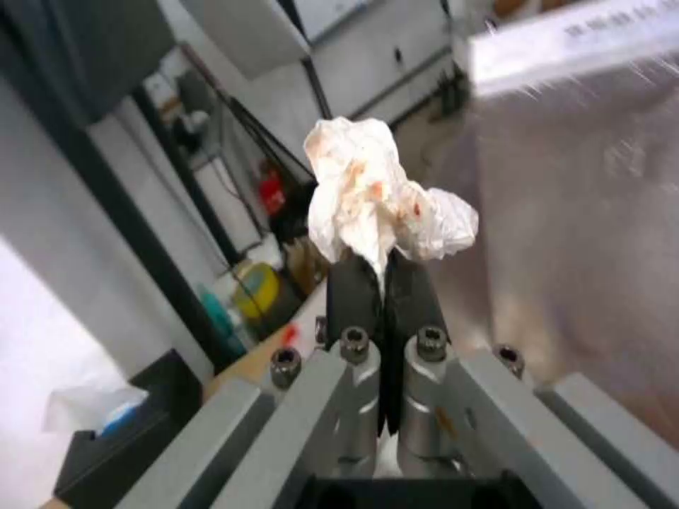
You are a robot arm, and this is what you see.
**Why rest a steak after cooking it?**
Resting lets the juices redistribute, so less runs out when the steak is cut.

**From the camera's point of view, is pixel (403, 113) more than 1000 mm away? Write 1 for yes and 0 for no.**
1

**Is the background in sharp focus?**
No, the background is rather blurry.

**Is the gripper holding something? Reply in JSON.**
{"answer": "yes"}

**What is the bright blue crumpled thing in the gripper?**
It's white with reddish stains, not blue.

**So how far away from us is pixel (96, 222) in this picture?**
about 720 mm

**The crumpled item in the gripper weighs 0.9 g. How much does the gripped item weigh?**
The gripped item weighs 0.9 g.

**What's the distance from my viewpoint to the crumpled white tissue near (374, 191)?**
about 125 mm

